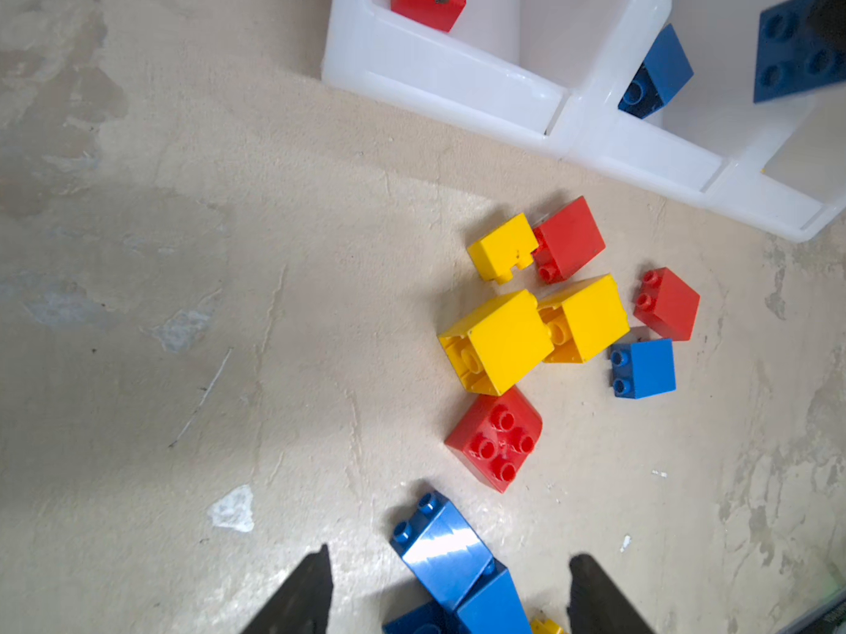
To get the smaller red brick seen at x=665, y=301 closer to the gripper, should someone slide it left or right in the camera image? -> left
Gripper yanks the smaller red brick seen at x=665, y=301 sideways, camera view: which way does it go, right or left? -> left
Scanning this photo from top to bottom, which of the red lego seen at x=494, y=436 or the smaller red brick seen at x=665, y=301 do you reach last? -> the red lego
